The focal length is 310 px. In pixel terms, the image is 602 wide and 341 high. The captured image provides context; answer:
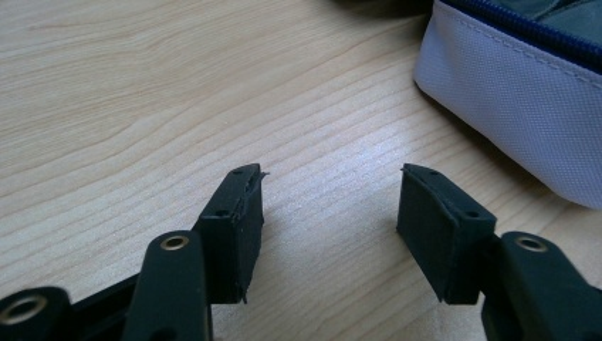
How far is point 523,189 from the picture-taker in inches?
4.59

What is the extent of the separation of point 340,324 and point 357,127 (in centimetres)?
7.7

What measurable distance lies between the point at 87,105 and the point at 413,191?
0.144 metres

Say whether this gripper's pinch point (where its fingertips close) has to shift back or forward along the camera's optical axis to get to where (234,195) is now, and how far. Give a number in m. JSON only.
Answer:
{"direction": "back", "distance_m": 0.036}

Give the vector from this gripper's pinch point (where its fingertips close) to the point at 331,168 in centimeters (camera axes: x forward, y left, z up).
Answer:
(0.9, -0.2, 0.8)

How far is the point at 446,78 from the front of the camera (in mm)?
125

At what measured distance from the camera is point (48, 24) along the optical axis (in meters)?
0.171

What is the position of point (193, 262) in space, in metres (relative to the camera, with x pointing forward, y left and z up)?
(0.061, 0.021, -0.018)

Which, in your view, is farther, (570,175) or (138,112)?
(138,112)

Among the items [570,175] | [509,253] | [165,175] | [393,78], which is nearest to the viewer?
[509,253]

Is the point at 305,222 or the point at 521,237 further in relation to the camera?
the point at 305,222

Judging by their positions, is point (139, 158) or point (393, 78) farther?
point (393, 78)

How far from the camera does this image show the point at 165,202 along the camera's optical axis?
11.5 centimetres

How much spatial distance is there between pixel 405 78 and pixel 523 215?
7.7 cm

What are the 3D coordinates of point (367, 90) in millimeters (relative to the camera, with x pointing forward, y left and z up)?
(144, -31, 38)

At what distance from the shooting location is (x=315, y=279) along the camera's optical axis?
10.1cm

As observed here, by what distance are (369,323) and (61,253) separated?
0.346 feet

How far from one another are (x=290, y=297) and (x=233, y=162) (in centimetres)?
5.6

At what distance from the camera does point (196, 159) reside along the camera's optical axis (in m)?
0.125

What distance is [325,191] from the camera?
11.7 centimetres

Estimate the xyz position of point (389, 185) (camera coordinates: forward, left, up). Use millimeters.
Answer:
(118, -34, -6)

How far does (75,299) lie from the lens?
0.317ft

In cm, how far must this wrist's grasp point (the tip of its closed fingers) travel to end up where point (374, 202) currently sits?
1.8

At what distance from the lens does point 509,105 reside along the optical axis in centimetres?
10.4

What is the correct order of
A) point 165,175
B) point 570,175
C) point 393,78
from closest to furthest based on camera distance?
point 570,175 → point 165,175 → point 393,78

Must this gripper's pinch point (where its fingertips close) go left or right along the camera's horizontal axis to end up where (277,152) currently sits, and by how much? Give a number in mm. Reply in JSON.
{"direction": "left", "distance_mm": 19}

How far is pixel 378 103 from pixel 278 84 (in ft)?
0.154
